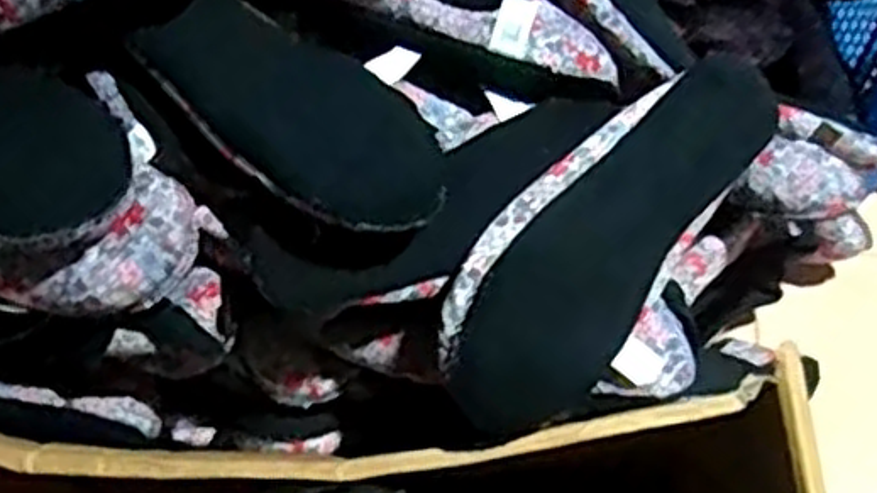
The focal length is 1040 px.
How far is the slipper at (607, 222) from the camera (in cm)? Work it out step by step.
Opposite edges: (733, 58), (473, 425)
True span across the line of sight ≈ 25.6 cm
Span in pixels = √((733 − 473)² + (425 − 58)²) = 450 px
Distance = focal length × true span / span in pixels = 1040 × 25.6 / 450 = 59.2 cm
